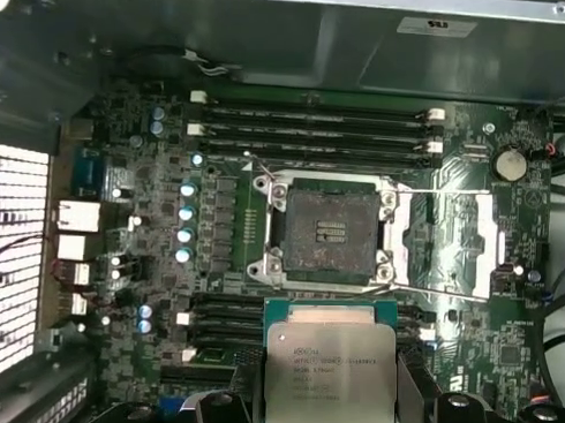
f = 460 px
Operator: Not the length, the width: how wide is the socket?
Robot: 0.086 meters
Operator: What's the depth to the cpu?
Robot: 0.148 meters
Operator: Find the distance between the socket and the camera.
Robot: 0.292 meters
